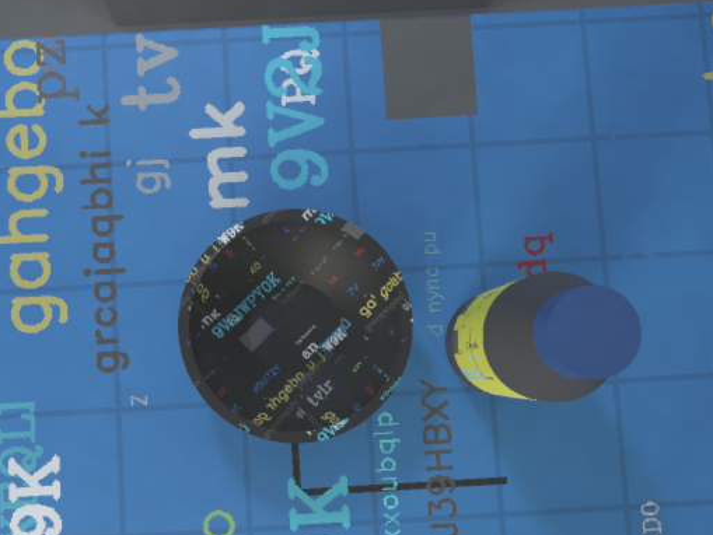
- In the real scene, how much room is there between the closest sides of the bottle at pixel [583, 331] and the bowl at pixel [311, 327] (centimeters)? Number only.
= 2.1
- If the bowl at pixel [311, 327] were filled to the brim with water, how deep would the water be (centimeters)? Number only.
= 2.7
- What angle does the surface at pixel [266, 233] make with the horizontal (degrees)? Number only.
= 58
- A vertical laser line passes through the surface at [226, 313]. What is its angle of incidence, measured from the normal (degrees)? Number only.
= 45
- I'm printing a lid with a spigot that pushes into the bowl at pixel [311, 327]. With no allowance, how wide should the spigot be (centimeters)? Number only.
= 8.9
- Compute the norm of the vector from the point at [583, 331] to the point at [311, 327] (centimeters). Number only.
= 12.6
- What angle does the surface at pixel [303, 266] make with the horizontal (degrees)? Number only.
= 43
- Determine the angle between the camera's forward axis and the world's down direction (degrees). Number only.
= 10
